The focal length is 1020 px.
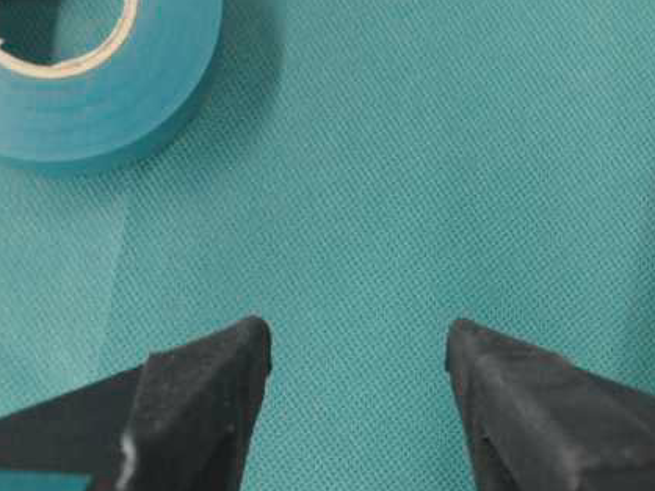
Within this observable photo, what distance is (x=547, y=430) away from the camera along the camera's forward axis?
3.99 inches

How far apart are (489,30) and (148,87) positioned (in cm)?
8.3

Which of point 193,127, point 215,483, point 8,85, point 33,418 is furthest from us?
point 193,127

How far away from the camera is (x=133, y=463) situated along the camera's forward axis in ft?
0.305

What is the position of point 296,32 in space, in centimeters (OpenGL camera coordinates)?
(-0.7, 5.0, -24.4)

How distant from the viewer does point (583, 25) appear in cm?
24.8

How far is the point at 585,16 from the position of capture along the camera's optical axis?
0.249 metres

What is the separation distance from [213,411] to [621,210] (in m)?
0.150

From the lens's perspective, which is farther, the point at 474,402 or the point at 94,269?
the point at 94,269

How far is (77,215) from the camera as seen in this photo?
9.25 inches

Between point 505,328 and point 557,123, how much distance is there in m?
0.051

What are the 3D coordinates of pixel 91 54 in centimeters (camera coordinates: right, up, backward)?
(-4.9, 4.0, -22.0)

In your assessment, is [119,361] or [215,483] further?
[119,361]

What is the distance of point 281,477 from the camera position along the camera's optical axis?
23.0cm

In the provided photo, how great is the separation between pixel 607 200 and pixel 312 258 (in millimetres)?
72

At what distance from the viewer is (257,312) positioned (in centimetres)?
23.5

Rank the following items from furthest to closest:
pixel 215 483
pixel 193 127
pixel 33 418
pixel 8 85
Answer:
1. pixel 193 127
2. pixel 8 85
3. pixel 215 483
4. pixel 33 418

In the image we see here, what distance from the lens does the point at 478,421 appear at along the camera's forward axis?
0.449 ft

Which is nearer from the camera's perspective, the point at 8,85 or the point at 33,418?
the point at 33,418

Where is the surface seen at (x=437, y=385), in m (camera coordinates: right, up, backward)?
(0.026, -0.032, -0.235)

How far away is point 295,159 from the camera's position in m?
0.240

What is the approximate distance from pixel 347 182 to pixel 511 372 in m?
0.124

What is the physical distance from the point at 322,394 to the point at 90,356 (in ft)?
0.173
